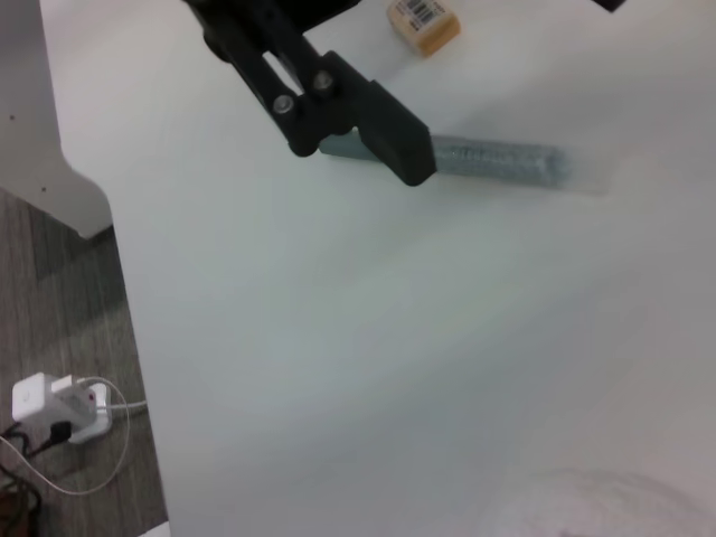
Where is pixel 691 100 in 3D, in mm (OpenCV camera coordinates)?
(124, -65, 261)

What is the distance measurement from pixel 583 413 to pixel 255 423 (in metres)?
0.130

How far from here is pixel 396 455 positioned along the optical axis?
9.90 inches

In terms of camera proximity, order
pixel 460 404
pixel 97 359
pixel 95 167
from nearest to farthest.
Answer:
pixel 460 404
pixel 95 167
pixel 97 359

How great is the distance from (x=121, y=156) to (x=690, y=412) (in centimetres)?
31.2

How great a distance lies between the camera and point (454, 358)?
25.7cm

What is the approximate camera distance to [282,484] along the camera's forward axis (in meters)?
0.265

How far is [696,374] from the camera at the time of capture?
0.730ft

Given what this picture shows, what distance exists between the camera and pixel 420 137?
0.543 feet

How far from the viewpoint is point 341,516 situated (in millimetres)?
251

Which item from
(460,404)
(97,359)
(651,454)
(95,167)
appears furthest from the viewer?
(97,359)

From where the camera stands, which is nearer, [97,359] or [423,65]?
[423,65]

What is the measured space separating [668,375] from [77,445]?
127.7cm

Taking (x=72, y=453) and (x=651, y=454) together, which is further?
(x=72, y=453)

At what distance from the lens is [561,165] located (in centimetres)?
26.7

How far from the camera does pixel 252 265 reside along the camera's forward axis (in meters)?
0.315

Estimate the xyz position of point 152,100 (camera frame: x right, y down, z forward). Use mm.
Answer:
(-122, -98, 393)

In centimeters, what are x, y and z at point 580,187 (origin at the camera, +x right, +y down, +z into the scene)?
(8.3, -3.2, 26.5)

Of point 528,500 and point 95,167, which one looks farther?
point 95,167

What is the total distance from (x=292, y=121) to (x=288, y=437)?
0.144 meters

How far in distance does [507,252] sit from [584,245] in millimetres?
29

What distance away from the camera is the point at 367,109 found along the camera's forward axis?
0.169m
